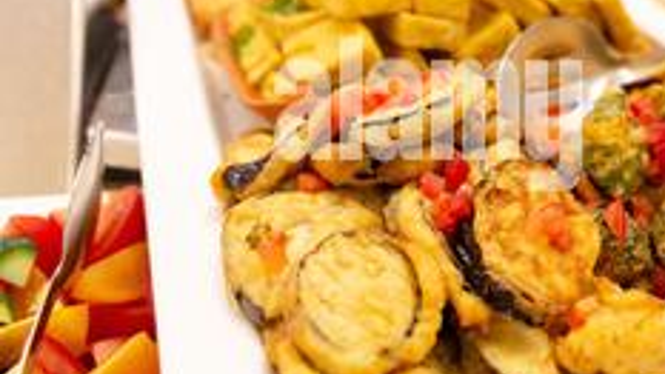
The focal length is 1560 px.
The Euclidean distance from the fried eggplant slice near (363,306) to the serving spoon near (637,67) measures 32.8 cm.
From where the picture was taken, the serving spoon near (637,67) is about 85.5 cm away.
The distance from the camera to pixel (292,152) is 67.1 cm.
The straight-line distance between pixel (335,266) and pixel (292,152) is 9.7 cm.
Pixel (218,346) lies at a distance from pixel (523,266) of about 12.0 cm.
